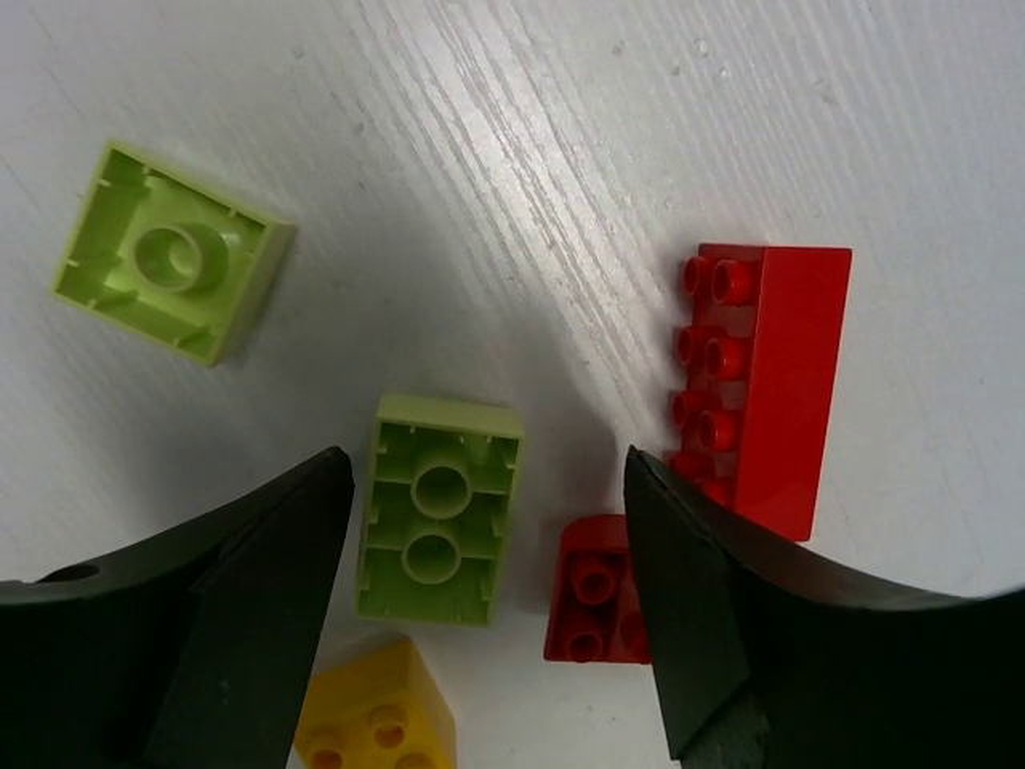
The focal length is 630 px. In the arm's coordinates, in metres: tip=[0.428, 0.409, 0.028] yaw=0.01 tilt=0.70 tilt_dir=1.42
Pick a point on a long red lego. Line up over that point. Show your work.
Long red lego: at (772, 385)
Spot straight below the gripper: (486, 463)
Offset right in the picture: about 0.056 m
Offset up in the picture: about 0.022 m
Picture right, in the arm's axes = (cos(yaw), sin(yaw)) = (cos(0.01), sin(0.01)) = (1.000, 0.010)
Picture up, in the arm's axes = (-sin(yaw), cos(yaw)) = (-0.010, 1.000)
Move = offset right * picture right + offset up * picture up = 0.056 * (1.000, 0.010) + 0.022 * (-0.010, 1.000) = (0.056, 0.023) m
New position = tip + move = (0.428, 0.409) + (0.056, 0.023) = (0.484, 0.432) m
Distance to move = sqrt(0.056^2 + 0.023^2) = 0.061 m
Lined up before moving (within 0.02 m)? 0.061 >= 0.02, so no
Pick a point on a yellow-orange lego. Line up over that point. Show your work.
Yellow-orange lego: at (380, 724)
Spot straight below the gripper: (486, 463)
Offset right in the picture: about -0.027 m
Offset up in the picture: about -0.061 m
Picture right, in the arm's axes = (cos(yaw), sin(yaw)) = (cos(0.01), sin(0.01)) = (1.000, 0.010)
Picture up, in the arm's axes = (-sin(yaw), cos(yaw)) = (-0.010, 1.000)
Move = offset right * picture right + offset up * picture up = -0.027 * (1.000, 0.010) + (-0.061) * (-0.010, 1.000) = (-0.026, -0.061) m
New position = tip + move = (0.428, 0.409) + (-0.026, -0.061) = (0.402, 0.348) m
Distance to move = sqrt((-0.026)^2 + (-0.061)^2) = 0.066 m
Lined up before moving (within 0.02 m)? 0.066 >= 0.02, so no
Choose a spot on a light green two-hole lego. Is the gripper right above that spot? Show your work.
Light green two-hole lego: at (436, 508)
Spot straight below the gripper: (486, 463)
Offset right in the picture: about -0.012 m
Offset up in the picture: about -0.006 m
Picture right, in the arm's axes = (cos(yaw), sin(yaw)) = (cos(0.01), sin(0.01)) = (1.000, 0.010)
Picture up, in the arm's axes = (-sin(yaw), cos(yaw)) = (-0.010, 1.000)
Move = offset right * picture right + offset up * picture up = -0.012 * (1.000, 0.010) + (-0.006) * (-0.010, 1.000) = (-0.012, -0.006) m
New position = tip + move = (0.428, 0.409) + (-0.012, -0.006) = (0.416, 0.403) m
Distance to move = sqrt((-0.012)^2 + (-0.006)^2) = 0.013 m
Lined up (within 0.02 m)? 0.013 < 0.02, so yes
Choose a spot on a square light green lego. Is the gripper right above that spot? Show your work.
Square light green lego: at (170, 249)
Spot straight below the gripper: (486, 463)
Offset right in the picture: about -0.062 m
Offset up in the picture: about 0.049 m
Picture right, in the arm's axes = (cos(yaw), sin(yaw)) = (cos(0.01), sin(0.01)) = (1.000, 0.010)
Picture up, in the arm's axes = (-sin(yaw), cos(yaw)) = (-0.010, 1.000)
Move = offset right * picture right + offset up * picture up = -0.062 * (1.000, 0.010) + 0.049 * (-0.010, 1.000) = (-0.062, 0.048) m
New position = tip + move = (0.428, 0.409) + (-0.062, 0.048) = (0.366, 0.457) m
Distance to move = sqrt((-0.062)^2 + 0.048^2) = 0.078 m
Lined up (within 0.02 m)? 0.078 >= 0.02, so no
